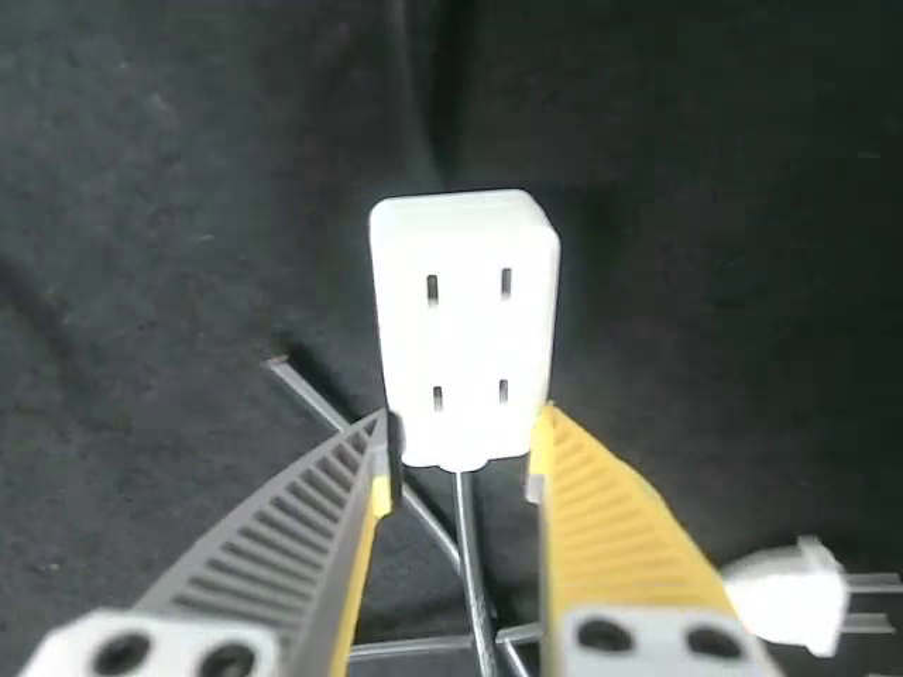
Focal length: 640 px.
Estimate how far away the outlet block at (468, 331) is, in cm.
10.3
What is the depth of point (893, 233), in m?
0.119
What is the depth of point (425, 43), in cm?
10.8
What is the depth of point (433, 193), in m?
0.118
